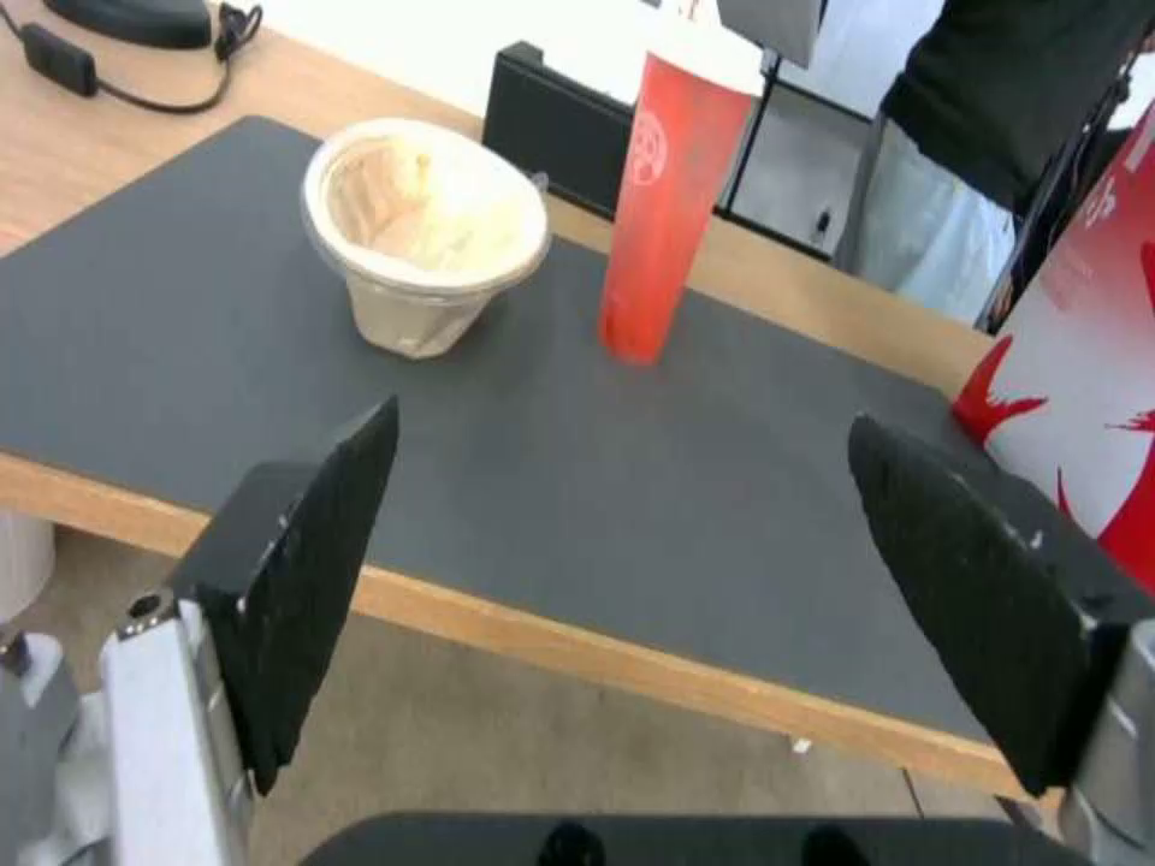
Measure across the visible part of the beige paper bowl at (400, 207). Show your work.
True span: about 14.6 cm
Endpoints: (335, 136), (487, 302)
Span in pixels = sqrt((487 - 335)^2 + (302 - 136)^2) = 225 px
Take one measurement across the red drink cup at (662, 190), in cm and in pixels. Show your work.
True span: about 6.6 cm
Endpoints: (622, 177), (711, 207)
Span in pixels = sqrt((711 - 622)^2 + (207 - 177)^2) = 94 px
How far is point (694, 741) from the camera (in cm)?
124.8
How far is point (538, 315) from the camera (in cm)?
47.6
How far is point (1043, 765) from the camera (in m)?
0.082
